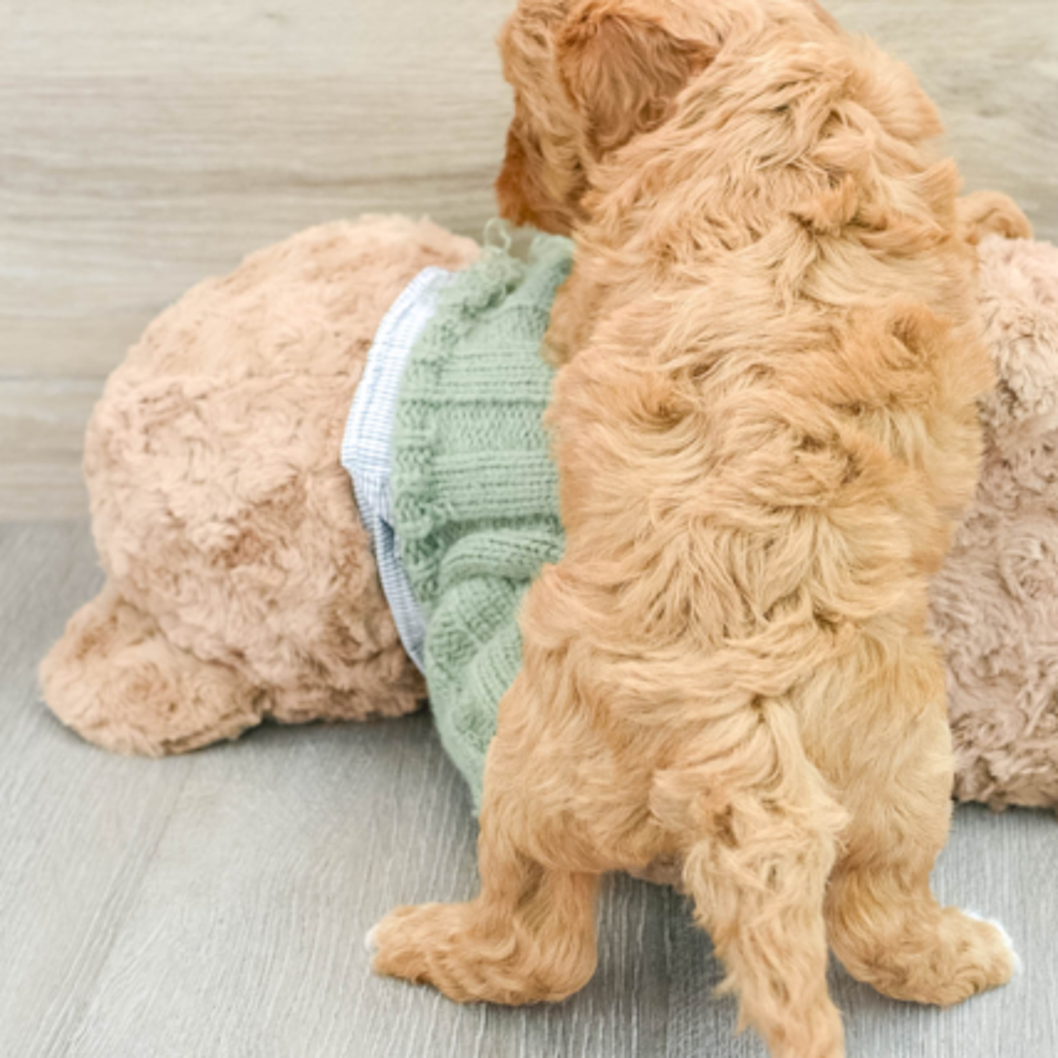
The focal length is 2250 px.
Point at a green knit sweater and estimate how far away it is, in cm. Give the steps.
Location: (476, 484)
Edge pixels: (472, 791), (496, 251)
Size in pixels = √((496 − 472)² + (791 − 251)²) = 541 px
True size ≈ 13.0 cm
Distance from the camera = focal length × true size ÷ size in pixels = 2250 × 13.0 ÷ 541 = 54.1 cm
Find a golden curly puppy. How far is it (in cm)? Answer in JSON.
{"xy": [729, 511], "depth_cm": 44.5}
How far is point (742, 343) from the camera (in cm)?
45.5
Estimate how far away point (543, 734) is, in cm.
46.3
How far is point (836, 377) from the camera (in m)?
0.451
